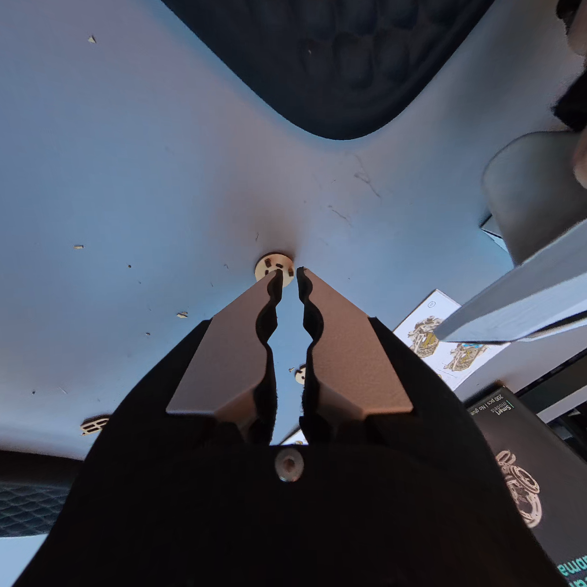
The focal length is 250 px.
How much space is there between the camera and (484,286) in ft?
0.675

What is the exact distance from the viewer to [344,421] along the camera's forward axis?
67mm

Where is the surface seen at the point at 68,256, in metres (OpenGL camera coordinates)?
(-0.121, 0.020, -0.132)

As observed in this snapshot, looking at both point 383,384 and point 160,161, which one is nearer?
point 383,384

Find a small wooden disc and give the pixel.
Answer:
(268, 266)

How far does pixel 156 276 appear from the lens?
0.485 feet

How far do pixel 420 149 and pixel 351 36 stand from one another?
68 millimetres

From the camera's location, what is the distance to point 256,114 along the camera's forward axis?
0.115 meters

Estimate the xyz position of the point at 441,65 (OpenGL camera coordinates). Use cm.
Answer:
(6.4, 9.9, -10.8)

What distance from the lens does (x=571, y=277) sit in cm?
6.5

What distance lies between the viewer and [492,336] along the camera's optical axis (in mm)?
91

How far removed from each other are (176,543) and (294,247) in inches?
5.32

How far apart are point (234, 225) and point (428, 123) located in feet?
0.385

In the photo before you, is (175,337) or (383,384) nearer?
(383,384)

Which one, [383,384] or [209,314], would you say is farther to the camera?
[209,314]

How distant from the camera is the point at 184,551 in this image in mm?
40

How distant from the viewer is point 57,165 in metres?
0.111

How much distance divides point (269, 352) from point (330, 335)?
0.074ft
